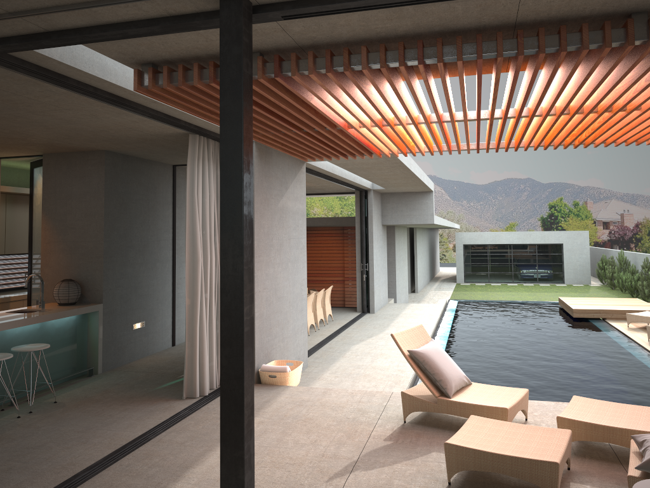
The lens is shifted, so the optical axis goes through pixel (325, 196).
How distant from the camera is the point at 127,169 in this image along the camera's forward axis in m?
8.06

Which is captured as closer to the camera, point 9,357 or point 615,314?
point 9,357

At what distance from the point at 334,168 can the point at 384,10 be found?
8039 millimetres

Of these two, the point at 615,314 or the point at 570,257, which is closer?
the point at 615,314

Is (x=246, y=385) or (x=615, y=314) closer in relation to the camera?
(x=246, y=385)

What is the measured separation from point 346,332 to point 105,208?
6218mm

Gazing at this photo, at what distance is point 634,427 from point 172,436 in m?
3.85

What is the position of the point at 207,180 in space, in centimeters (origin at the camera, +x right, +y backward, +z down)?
(-138, -656, -20)

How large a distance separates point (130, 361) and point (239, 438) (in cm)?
601

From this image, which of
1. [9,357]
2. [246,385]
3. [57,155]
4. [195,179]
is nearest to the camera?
[246,385]

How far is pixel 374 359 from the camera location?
30.8 ft

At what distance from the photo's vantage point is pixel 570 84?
13.5ft

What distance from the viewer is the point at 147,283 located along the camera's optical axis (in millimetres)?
8446

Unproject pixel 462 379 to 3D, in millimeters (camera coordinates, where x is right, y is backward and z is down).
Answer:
(1336, -5454, 1769)

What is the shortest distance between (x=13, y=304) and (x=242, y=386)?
742cm

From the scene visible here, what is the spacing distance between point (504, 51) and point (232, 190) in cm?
175

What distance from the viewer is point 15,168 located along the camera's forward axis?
31.0ft

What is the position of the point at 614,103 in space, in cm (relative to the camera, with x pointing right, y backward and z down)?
(224, -433, -72)

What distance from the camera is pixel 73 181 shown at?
25.2 ft

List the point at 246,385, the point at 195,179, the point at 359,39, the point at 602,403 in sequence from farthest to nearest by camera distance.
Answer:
the point at 195,179 > the point at 602,403 > the point at 359,39 > the point at 246,385

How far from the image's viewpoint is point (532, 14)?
9.96 ft

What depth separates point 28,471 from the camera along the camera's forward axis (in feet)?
14.1

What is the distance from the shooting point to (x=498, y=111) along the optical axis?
5015mm
